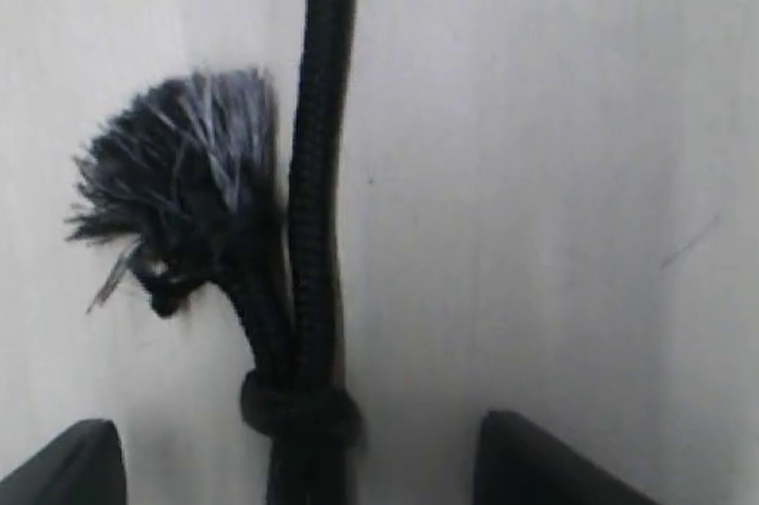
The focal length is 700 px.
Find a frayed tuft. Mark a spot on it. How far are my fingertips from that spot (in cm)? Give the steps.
Where the fingertips would meet: pixel (307, 499), depth ~ 12.0 cm
Frayed tuft: pixel (179, 170), depth ~ 11.5 cm
Forward = object depth - fingertip depth = 11.5 - 12.0 = -0.5 cm
Right of the fingertips ~ -2.1 cm
Down from the fingertips ~ -5.5 cm
Straight-line distance = sqrt(forward**2 + right**2 + down**2) = sqrt((-0.5)**2 + (-2.1)**2 + (-5.5)**2) = 5.9 cm
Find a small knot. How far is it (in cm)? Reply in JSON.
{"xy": [298, 408], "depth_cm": 12.1}
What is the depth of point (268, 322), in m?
0.122
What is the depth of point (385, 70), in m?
0.117
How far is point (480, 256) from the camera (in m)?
0.120
